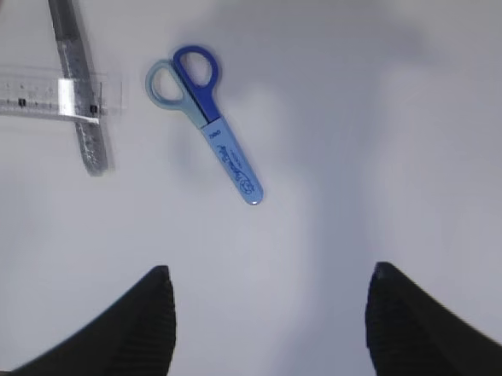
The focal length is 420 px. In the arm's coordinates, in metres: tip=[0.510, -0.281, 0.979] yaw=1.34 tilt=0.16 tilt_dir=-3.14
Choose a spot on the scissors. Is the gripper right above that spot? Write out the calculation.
Scissors: at (197, 104)
Going straight down, the gripper lands at: (273, 152)
Gap right in the image ≈ -0.054 m
Gap up in the image ≈ 0.034 m
Image right, in the arm's axes = (cos(yaw), sin(yaw)) = (cos(1.34), sin(1.34)) = (0.229, 0.973)
Image up, in the arm's axes = (-sin(yaw), cos(yaw)) = (-0.973, 0.229)
Move = gap right · image right + gap up · image up = -0.054 · (0.229, 0.973) + 0.034 · (-0.973, 0.229) = (-0.045, -0.045) m
Goal = tip + move = (0.510, -0.281) + (-0.045, -0.045) = (0.465, -0.326) m
Length of the move = √((-0.045)² + (-0.045)²) = 0.064 m
Lined up (within 0.02 m)? 0.064 ≥ 0.02, so no
